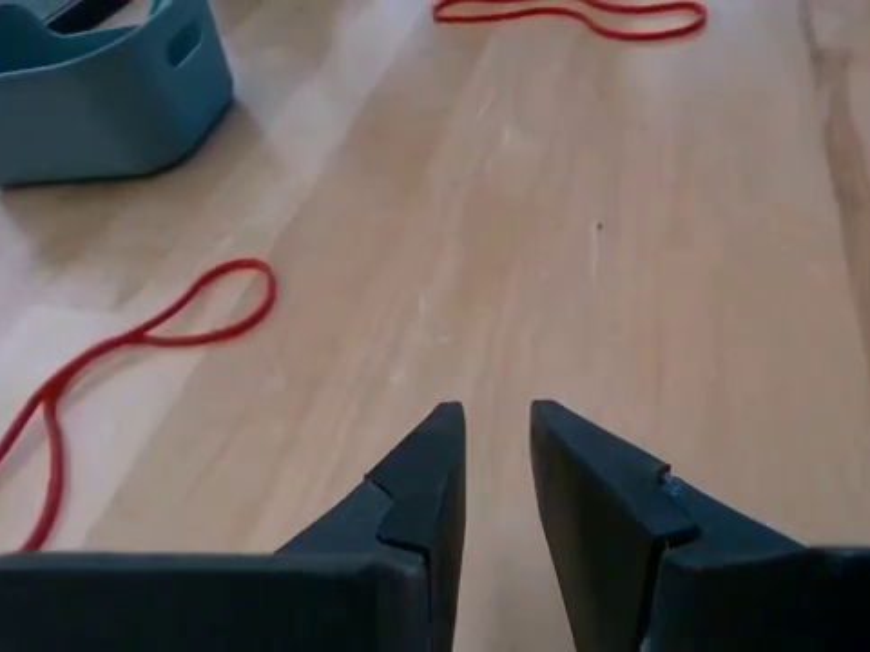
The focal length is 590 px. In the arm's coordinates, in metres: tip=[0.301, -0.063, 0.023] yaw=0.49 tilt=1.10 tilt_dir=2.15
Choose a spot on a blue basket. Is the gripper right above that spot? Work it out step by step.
Blue basket: pixel (48, 107)
Going straight down, the gripper lands at: (506, 516)
Error right in the picture ≈ -0.179 m
Error up in the picture ≈ 0.177 m
Picture right, in the arm's axes = (cos(yaw), sin(yaw)) = (cos(0.49), sin(0.49)) = (0.882, 0.471)
Picture up, in the arm's axes = (-sin(yaw), cos(yaw)) = (-0.471, 0.882)
Move = error right * picture right + error up * picture up = -0.179 * (0.882, 0.471) + 0.177 * (-0.471, 0.882) = (-0.241, 0.072) m
Goal = tip + move = (0.301, -0.063) + (-0.241, 0.072) = (0.060, 0.009) m
Distance to move = sqrt((-0.241)^2 + 0.072^2) = 0.252 m
Lined up (within 0.02 m)? 0.252 >= 0.02, so no
